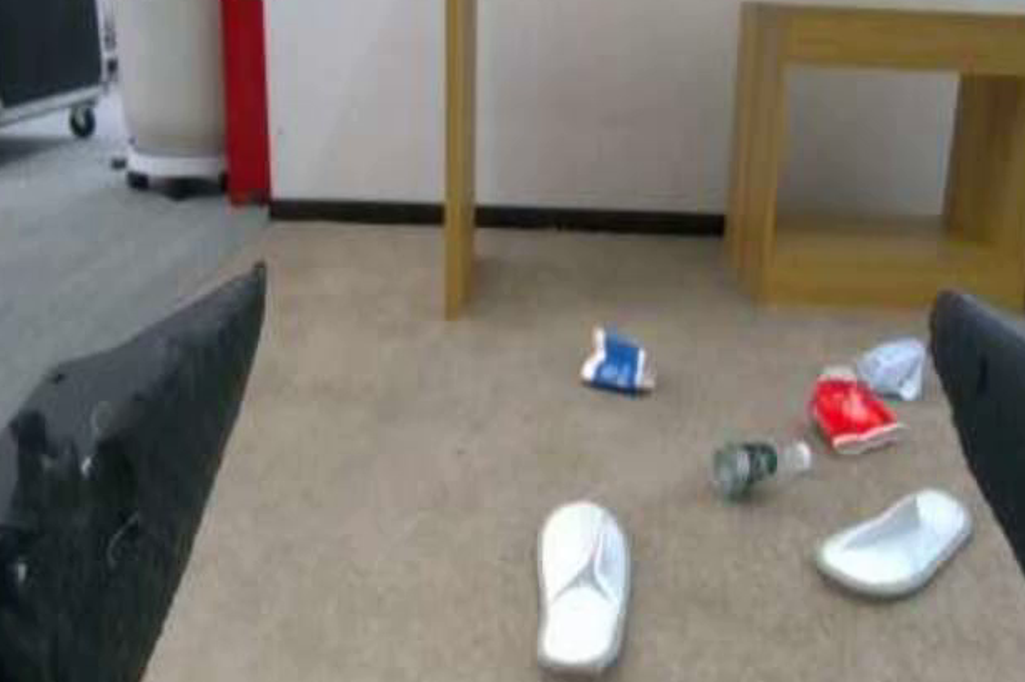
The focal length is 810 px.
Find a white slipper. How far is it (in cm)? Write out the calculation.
Location: (584, 559)
Edge pixels: (539, 588), (629, 588)
Span in the image = 629 − 539 = 90 px
True span ≈ 10.0 cm
Depth = focal length × true span / span in the image = 810 × 10.0 / 90 = 90.0 cm
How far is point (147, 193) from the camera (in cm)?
243.5
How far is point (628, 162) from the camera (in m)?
2.180
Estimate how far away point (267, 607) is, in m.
0.898
